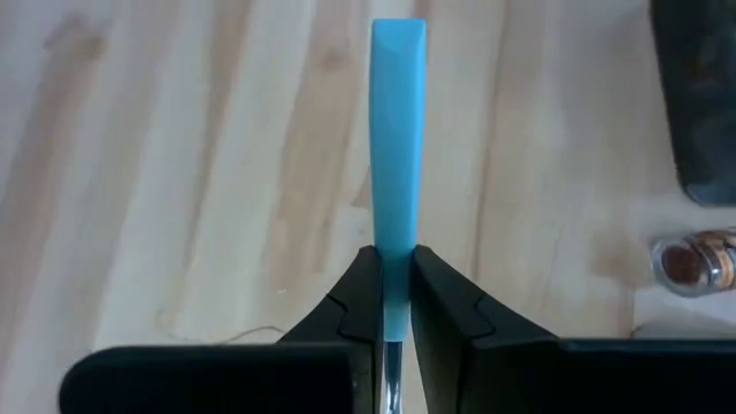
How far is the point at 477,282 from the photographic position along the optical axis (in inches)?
10.11

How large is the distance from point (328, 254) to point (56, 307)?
0.171 m

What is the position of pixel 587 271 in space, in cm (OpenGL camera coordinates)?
(15.7, -4.7, -26.4)

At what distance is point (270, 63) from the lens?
26.4 centimetres

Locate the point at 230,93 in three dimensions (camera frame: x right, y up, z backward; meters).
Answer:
(-0.093, 0.077, -0.258)

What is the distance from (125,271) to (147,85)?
125 mm

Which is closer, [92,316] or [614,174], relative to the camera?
[92,316]

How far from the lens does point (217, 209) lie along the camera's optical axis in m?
0.248

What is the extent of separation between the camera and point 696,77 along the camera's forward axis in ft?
0.864

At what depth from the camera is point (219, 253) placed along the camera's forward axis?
24.4cm

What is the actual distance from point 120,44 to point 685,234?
42.7cm

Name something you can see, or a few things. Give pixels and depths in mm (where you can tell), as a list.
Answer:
- small glass jar [688, 259]
- light blue handle [398, 127]: 102 mm

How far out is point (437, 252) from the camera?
0.257 metres

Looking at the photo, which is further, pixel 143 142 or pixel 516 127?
pixel 516 127

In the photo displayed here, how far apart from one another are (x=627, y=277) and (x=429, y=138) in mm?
173

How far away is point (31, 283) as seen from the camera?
0.761 feet

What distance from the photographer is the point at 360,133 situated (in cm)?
26.3
